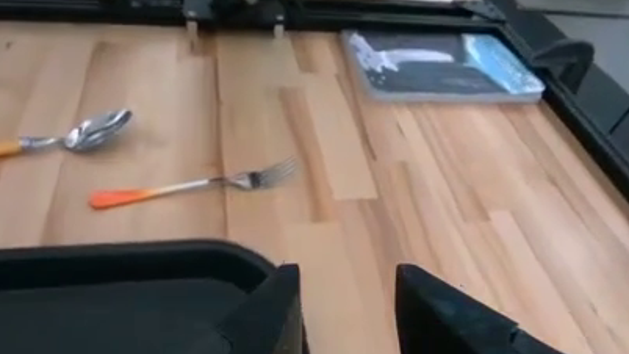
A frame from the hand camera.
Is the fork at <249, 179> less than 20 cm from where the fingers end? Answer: No
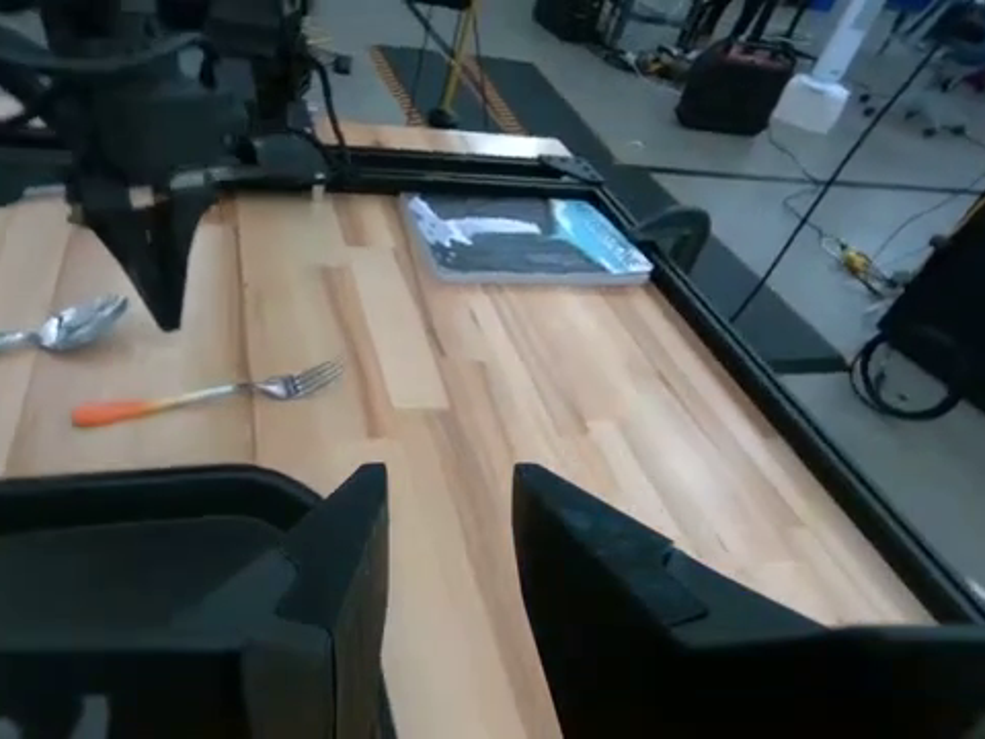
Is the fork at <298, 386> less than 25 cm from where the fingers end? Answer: No
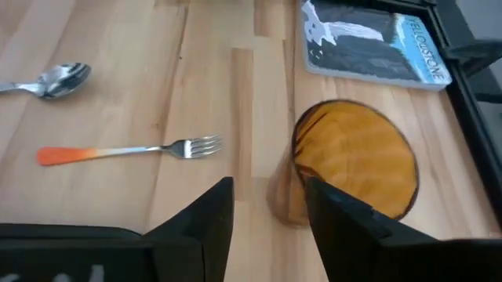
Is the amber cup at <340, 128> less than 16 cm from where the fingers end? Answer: Yes
